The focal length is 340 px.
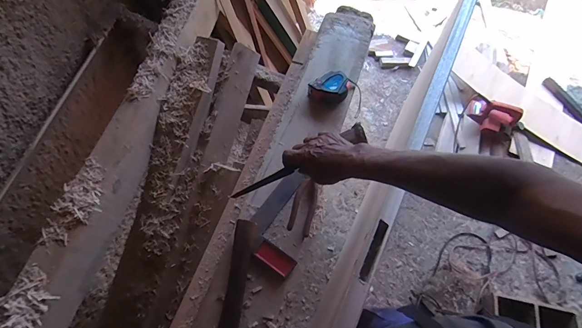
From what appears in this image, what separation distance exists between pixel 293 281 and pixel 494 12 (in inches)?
72.52

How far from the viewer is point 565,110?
5.359ft

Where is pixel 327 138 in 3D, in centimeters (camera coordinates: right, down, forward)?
(6.1, -4.4, 57.0)

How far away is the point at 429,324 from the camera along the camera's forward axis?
0.42 meters

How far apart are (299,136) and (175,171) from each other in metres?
0.34

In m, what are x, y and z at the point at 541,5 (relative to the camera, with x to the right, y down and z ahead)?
(1.504, -0.949, 2.013)

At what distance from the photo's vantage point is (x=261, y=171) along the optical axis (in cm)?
70.3

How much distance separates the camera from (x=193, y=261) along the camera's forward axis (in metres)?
0.87

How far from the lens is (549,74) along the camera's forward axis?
167.6 centimetres

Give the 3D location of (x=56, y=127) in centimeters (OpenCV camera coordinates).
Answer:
(-64.1, -10.0, 91.9)

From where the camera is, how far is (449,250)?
1344mm

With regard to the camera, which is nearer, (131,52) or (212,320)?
(212,320)

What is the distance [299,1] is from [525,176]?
122.6cm

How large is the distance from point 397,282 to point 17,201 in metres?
1.24

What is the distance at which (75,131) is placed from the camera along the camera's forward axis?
984 mm

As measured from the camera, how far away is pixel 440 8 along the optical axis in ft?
5.91

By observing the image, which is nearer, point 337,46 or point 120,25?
point 337,46

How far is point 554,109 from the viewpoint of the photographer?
161.1 centimetres

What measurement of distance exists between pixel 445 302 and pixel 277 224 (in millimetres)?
916

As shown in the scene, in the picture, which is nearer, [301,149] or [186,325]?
[301,149]

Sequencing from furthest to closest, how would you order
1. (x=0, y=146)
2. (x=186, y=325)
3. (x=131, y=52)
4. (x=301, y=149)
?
1. (x=131, y=52)
2. (x=0, y=146)
3. (x=186, y=325)
4. (x=301, y=149)

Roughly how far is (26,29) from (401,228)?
1.35 meters

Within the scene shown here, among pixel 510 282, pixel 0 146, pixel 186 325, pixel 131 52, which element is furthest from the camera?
pixel 510 282
